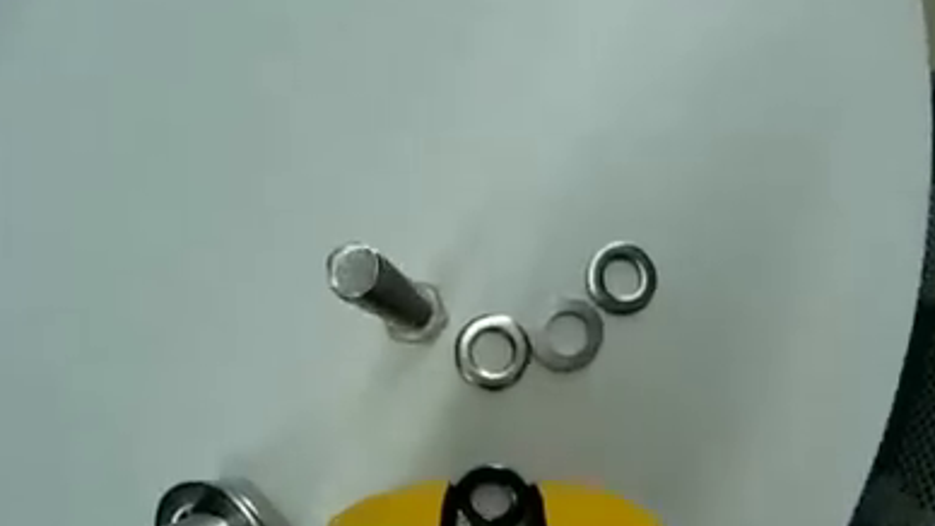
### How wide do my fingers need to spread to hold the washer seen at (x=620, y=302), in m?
Approximately 0.020 meters.

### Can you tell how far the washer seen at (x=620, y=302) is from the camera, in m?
Roughly 0.136 meters.

